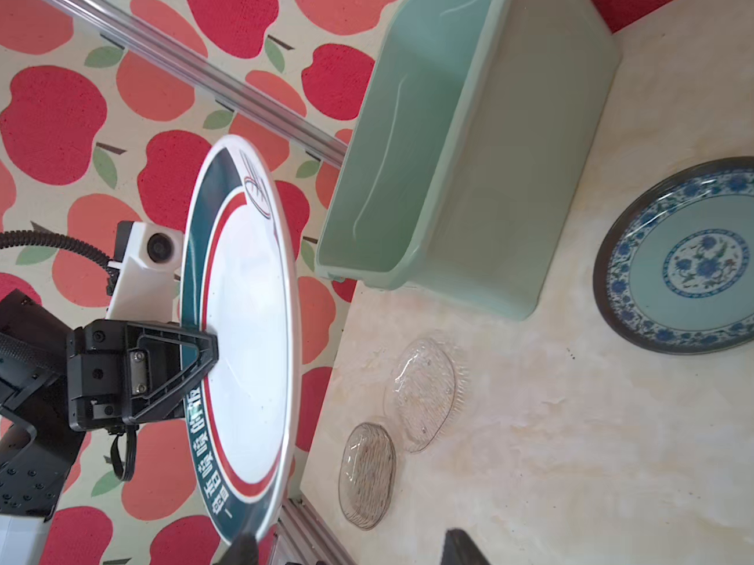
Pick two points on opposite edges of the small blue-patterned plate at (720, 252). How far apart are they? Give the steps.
Real span ≈ 14.4 cm
Edges: (684, 171), (751, 339)
Apparent span = sqrt((751 - 684)^2 + (339 - 171)^2) = 181 px
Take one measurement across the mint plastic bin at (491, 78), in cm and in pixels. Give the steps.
Real span ≈ 29.2 cm
Edges: (363, 106), (579, 177)
Apparent span = sqrt((579 - 363)^2 + (177 - 106)^2) = 227 px
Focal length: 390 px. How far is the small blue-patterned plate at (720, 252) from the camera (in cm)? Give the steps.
Depth = focal length * real span / apparent span = 390 * 14.4 / 181 = 31.0 cm
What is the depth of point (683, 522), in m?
0.284
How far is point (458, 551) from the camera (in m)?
0.085
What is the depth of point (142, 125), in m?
0.711
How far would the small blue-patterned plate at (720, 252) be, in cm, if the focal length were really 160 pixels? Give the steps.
Depth = focal length * real span / apparent span = 160 * 14.4 / 181 = 12.7 cm
